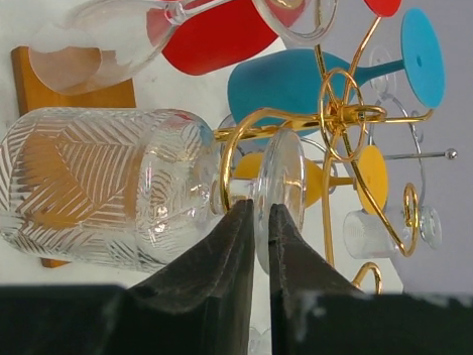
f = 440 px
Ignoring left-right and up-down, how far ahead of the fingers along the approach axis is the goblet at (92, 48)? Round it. 14 cm
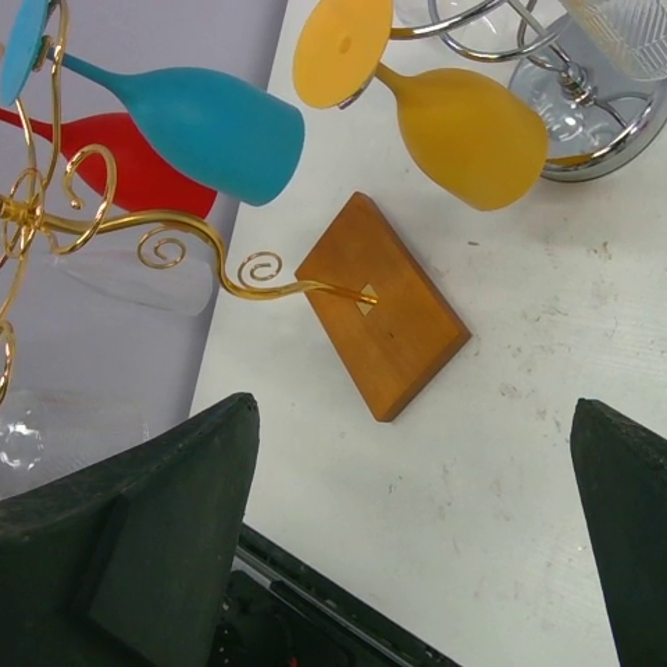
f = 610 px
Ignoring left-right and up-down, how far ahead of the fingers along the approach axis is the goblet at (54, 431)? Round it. 10 cm
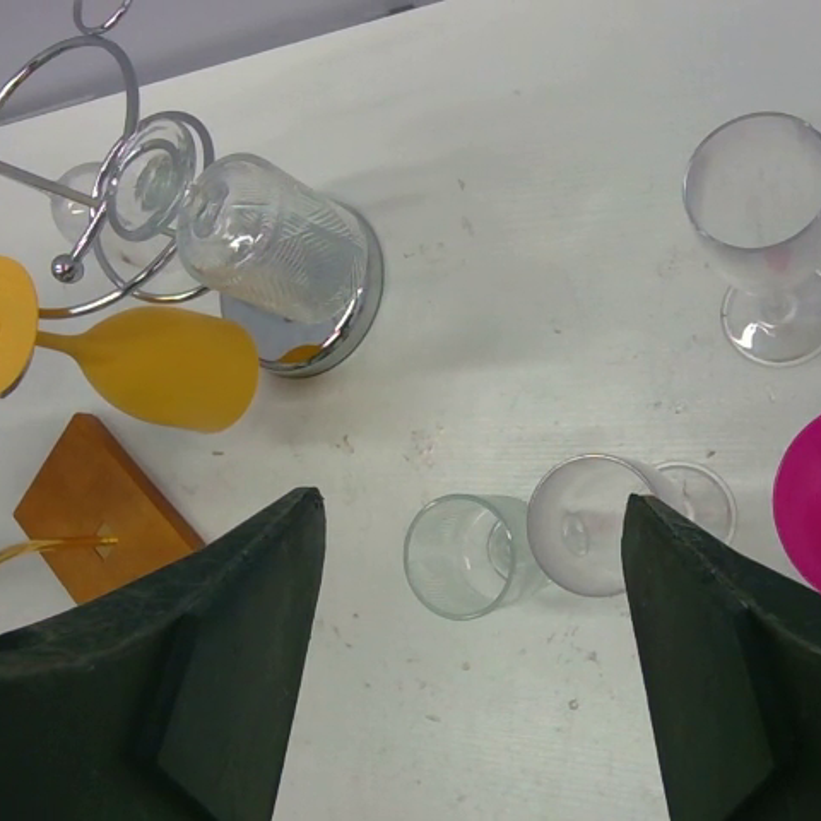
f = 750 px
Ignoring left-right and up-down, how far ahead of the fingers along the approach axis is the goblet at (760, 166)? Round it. 16 cm
